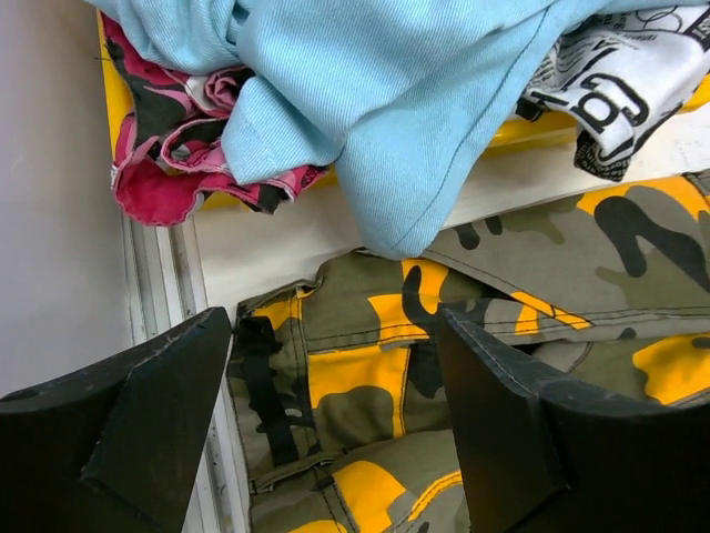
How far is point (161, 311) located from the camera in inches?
11.88

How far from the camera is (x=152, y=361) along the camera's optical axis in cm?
9.5

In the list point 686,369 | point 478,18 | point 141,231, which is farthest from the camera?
point 141,231

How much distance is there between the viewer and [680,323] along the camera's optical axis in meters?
0.260

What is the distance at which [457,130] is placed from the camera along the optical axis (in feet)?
0.766

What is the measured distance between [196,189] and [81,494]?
0.151m

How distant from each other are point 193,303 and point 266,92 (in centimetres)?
15.6

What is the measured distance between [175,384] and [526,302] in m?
0.215

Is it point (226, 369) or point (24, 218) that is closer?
point (24, 218)

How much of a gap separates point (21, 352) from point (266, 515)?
0.469 feet

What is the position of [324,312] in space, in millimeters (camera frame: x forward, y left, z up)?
(256, 13, -24)

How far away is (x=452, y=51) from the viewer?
0.637ft

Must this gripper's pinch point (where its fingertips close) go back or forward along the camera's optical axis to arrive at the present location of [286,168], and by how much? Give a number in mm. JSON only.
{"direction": "forward", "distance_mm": 51}

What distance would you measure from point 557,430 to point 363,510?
17.1 cm

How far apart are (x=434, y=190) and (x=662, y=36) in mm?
152

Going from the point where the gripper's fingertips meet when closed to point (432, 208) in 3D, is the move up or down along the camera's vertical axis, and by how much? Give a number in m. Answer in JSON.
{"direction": "up", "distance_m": 0.049}

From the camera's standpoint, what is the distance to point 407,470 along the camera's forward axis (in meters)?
0.224

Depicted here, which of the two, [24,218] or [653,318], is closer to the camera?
[24,218]

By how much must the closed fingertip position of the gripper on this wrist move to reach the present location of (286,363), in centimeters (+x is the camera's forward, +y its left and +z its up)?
(10.1, 2.9, -3.7)

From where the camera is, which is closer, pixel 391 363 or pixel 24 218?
pixel 24 218

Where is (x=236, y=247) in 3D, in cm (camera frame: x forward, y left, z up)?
(29.8, 7.5, 1.6)

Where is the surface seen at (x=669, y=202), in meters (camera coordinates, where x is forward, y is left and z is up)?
(0.292, -0.219, 0.046)

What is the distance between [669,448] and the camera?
0.148 ft

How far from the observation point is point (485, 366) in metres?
0.096

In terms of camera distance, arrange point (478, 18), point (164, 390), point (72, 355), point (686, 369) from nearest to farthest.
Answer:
point (164, 390) < point (478, 18) < point (72, 355) < point (686, 369)

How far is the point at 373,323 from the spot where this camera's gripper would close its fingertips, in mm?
107

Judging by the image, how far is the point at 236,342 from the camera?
250 millimetres
